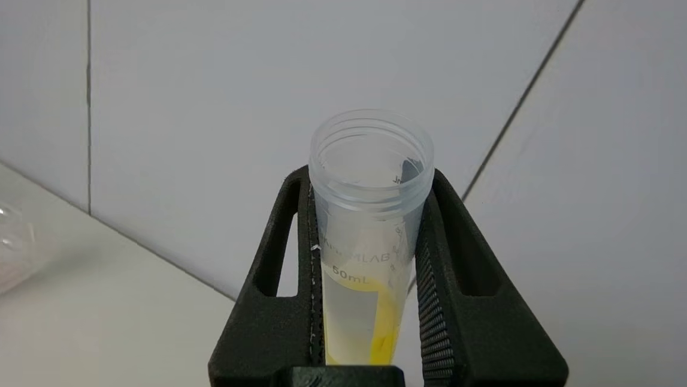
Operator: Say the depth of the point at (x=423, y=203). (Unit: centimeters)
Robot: 10.7 cm.
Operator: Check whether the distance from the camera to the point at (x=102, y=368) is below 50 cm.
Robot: yes
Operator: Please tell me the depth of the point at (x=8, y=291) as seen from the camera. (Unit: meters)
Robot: About 0.373 m.
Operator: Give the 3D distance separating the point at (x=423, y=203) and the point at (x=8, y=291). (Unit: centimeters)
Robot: Best guess: 45.4 cm.
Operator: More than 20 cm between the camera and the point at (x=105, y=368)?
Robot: yes
